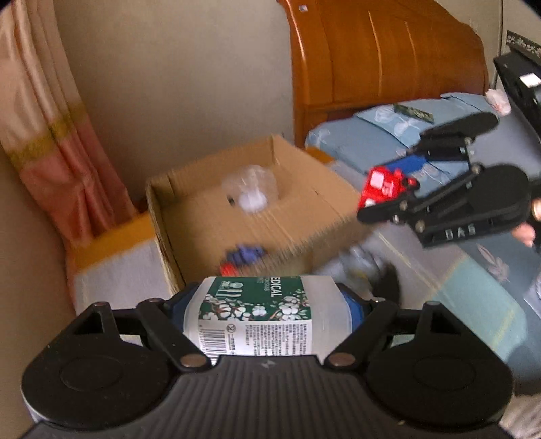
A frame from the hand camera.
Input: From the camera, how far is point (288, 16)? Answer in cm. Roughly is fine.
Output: Approximately 57 cm.
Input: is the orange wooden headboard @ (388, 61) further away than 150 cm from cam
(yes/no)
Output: No.
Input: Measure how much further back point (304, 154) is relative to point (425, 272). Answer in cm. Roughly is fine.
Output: Approximately 10 cm.
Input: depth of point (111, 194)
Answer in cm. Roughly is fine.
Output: Approximately 60 cm.
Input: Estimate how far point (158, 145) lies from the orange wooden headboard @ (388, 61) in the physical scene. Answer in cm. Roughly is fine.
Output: Approximately 94 cm.
